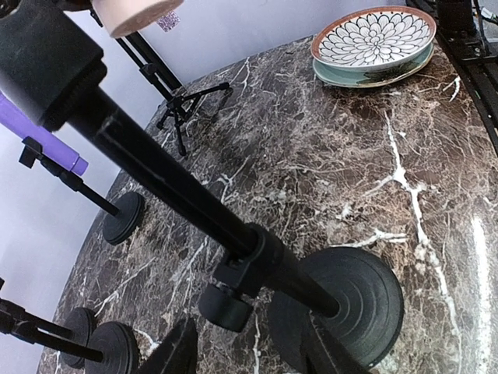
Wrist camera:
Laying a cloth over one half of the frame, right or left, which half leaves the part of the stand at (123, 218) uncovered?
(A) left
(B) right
(B)

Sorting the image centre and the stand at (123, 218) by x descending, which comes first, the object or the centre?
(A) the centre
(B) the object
(A)

